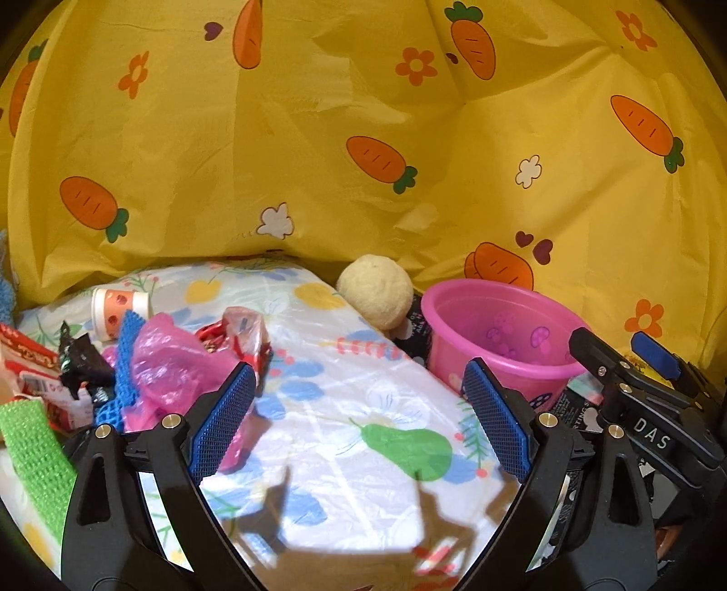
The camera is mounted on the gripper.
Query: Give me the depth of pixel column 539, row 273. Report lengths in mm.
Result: 461 millimetres.
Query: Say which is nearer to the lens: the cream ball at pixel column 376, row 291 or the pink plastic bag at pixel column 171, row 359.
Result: The pink plastic bag.
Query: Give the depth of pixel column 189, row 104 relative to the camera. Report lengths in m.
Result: 0.259 metres.
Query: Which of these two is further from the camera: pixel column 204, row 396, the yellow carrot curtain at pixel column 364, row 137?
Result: The yellow carrot curtain at pixel column 364, row 137.
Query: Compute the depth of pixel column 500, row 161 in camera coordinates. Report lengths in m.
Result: 0.463 metres.
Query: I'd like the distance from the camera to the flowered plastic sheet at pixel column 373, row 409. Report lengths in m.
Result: 0.251 metres.
